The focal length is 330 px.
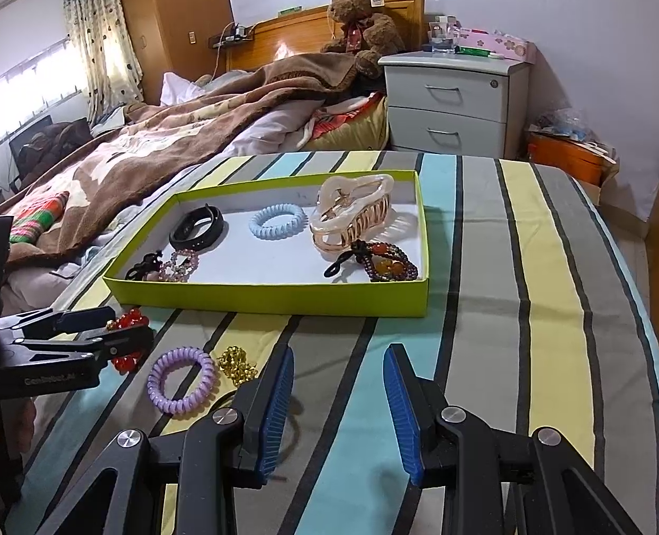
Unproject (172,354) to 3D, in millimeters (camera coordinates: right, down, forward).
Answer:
(-111, 61, 205)

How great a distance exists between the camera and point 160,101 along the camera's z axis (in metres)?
1.878

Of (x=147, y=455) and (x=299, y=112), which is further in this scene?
(x=299, y=112)

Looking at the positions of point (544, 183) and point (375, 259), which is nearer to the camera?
point (375, 259)

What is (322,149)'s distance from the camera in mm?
885

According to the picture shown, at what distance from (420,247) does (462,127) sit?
767 millimetres

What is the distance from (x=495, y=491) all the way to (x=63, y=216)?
1000 mm

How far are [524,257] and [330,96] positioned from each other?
3.018 ft

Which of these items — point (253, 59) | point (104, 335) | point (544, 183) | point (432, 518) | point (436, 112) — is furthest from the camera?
point (253, 59)

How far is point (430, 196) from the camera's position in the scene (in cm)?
32.2

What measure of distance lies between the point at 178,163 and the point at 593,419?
2.829ft

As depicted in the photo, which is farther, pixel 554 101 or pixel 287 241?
pixel 554 101

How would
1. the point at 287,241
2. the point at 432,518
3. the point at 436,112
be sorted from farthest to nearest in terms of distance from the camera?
1. the point at 436,112
2. the point at 287,241
3. the point at 432,518

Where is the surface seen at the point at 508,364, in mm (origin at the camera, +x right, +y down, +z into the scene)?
(107, 58, 169)

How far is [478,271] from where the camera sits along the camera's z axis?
229 mm

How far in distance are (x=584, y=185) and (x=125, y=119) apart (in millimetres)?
2713

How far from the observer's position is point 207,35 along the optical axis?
167.3cm

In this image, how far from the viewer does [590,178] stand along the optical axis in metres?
0.799

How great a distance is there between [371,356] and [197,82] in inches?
84.57

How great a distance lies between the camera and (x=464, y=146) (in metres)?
0.866

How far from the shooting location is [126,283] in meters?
0.238

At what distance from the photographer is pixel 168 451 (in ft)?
0.218

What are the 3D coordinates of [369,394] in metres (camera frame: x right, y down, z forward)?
(0.022, 0.071, 0.173)
